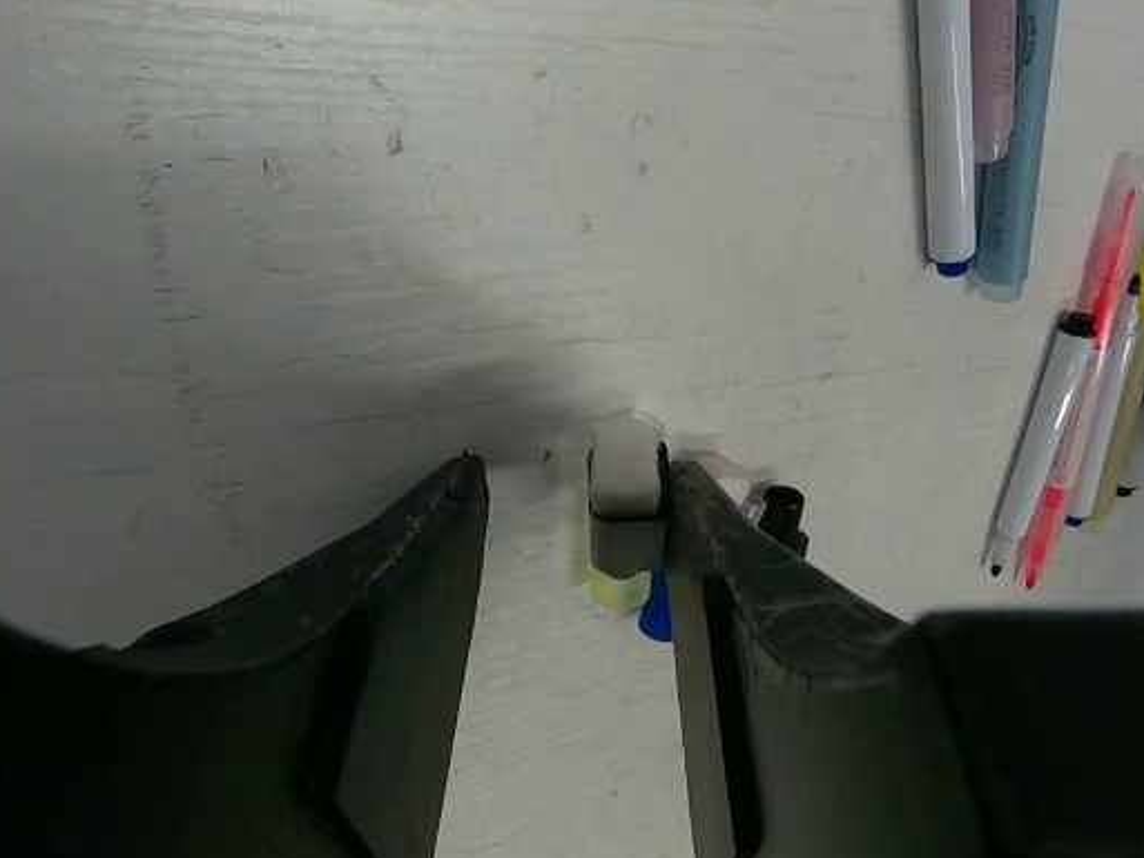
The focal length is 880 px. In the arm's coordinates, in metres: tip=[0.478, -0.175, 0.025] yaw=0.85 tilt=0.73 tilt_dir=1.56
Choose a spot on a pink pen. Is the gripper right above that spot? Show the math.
Pink pen: pixel (1116, 250)
Spot straight below the gripper: (569, 479)
Offset right in the image ≈ 0.184 m
Offset up in the image ≈ 0.009 m
Image right, in the arm's axes = (cos(yaw), sin(yaw)) = (cos(0.85), sin(0.85)) = (0.660, 0.751)
Image up, in the arm's axes = (-sin(yaw), cos(yaw)) = (-0.751, 0.660)
Move = offset right × image right + offset up × image up = 0.184 × (0.660, 0.751) + 0.009 × (-0.751, 0.660) = (0.115, 0.144) m
Goal = tip + move = (0.478, -0.175) + (0.115, 0.144) = (0.593, -0.031) m
Distance to move = √(0.115² + 0.144²) = 0.184 m
Lined up (within 0.02 m)? 0.184 ≥ 0.02, so no
